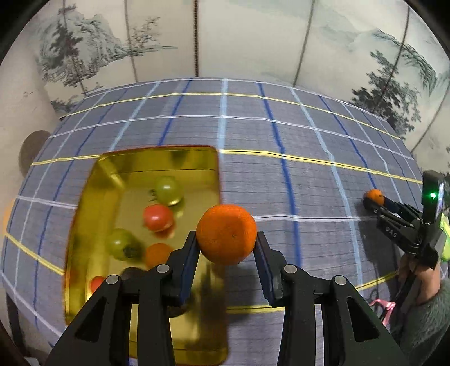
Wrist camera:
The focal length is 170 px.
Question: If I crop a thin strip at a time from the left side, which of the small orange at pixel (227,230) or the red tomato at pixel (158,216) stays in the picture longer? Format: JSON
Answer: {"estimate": "the small orange"}

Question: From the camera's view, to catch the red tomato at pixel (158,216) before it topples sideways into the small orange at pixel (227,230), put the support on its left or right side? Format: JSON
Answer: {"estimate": "right"}

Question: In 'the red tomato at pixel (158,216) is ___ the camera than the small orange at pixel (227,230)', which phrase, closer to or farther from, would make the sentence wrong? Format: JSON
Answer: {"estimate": "closer to"}

